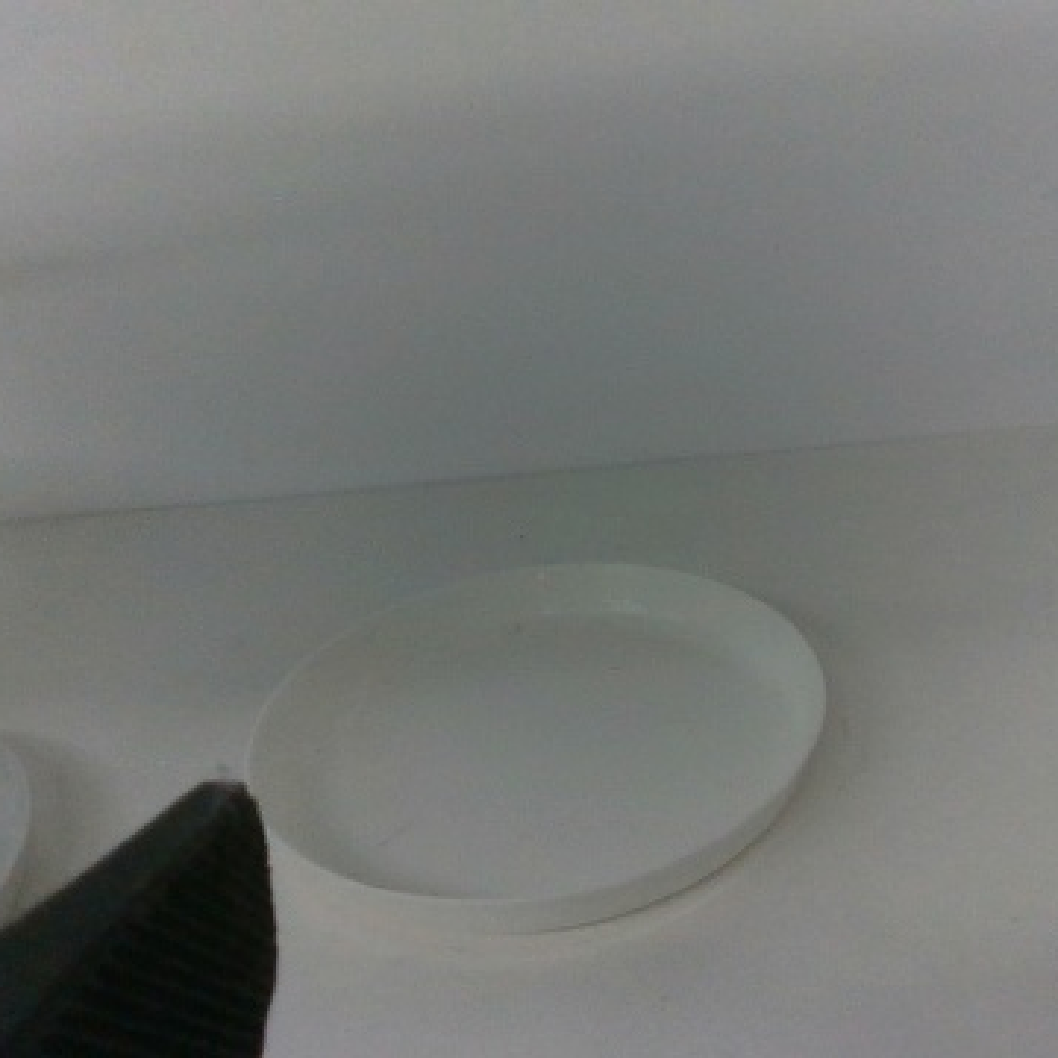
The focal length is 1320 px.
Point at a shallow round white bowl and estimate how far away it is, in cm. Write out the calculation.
Location: (542, 730)
Edge pixels: (247, 779), (824, 721)
Apparent size = √((824 - 247)² + (779 - 721)²) = 580 px
Actual size ≈ 18.3 cm
Depth = focal length · actual size / apparent size = 1320 · 18.3 / 580 = 41.6 cm
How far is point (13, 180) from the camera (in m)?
0.590
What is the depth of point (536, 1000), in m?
0.344
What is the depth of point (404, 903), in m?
0.364
